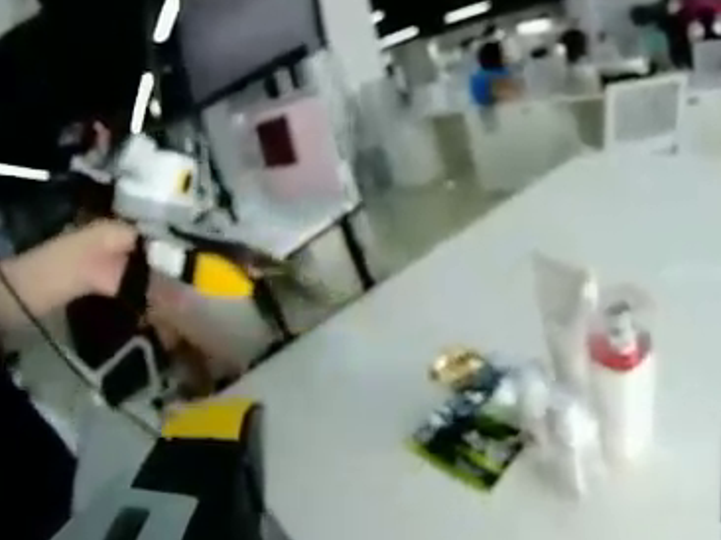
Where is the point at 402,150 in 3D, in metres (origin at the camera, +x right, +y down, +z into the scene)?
(0.387, -1.148, 3.930)

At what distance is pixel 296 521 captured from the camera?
0.369 metres

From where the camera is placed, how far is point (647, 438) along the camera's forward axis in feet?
0.889

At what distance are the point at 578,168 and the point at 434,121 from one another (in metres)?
2.857

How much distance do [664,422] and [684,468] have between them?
5.7 centimetres

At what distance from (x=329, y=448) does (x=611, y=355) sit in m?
0.326

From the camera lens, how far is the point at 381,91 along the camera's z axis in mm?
3845

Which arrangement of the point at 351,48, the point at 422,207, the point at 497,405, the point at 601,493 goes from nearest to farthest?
the point at 601,493, the point at 497,405, the point at 422,207, the point at 351,48

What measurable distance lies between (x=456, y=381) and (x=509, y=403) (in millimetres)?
81

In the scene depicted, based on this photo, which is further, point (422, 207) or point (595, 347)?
point (422, 207)

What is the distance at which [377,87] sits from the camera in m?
3.868

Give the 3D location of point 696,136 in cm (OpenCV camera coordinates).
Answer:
(179.2, -71.1, 164.7)

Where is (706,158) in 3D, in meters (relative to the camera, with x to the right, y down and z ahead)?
(0.839, -0.266, 0.744)

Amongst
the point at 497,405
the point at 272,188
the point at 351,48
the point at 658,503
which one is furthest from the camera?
the point at 351,48

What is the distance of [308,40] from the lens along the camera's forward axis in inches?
23.29

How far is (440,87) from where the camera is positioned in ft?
10.693

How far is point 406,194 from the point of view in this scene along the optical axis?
403.8 centimetres

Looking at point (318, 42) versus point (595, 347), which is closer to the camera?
point (595, 347)

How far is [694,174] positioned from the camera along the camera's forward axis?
0.699 m

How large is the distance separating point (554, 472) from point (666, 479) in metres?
0.098

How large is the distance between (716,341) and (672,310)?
0.274 ft

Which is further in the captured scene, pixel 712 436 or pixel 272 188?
pixel 272 188

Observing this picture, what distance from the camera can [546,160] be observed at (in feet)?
8.455
